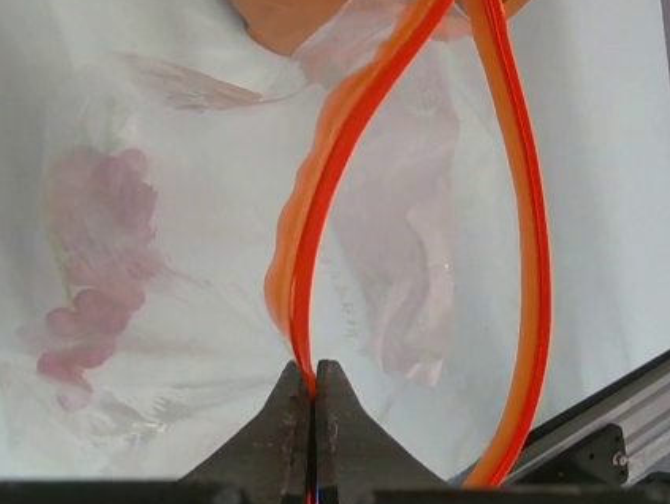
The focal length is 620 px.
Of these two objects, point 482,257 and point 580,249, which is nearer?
point 482,257

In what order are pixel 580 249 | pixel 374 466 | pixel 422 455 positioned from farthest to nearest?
1. pixel 580 249
2. pixel 422 455
3. pixel 374 466

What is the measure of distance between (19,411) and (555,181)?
18.64 inches

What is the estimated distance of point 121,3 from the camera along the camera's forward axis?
385mm

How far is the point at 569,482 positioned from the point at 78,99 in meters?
0.529

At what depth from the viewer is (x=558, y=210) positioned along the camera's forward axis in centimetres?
57.9

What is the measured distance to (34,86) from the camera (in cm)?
36.2

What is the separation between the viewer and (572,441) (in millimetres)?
600

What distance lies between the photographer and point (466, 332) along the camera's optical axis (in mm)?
529

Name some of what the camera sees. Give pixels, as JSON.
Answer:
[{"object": "zip-top bag", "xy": [189, 327]}, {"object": "zipper", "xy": [303, 255]}]

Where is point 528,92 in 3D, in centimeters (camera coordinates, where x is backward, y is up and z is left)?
(-55.2, 13.7, -16.8)

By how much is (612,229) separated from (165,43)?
17.81 inches

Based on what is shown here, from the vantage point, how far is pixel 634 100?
62.6 cm

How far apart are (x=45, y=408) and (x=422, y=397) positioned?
0.290m

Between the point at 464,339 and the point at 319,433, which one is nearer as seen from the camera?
the point at 319,433

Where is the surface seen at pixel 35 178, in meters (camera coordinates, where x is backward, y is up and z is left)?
(-0.362, 0.043, 0.176)

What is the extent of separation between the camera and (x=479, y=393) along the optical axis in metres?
0.540

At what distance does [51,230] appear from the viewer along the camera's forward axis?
1.202 ft
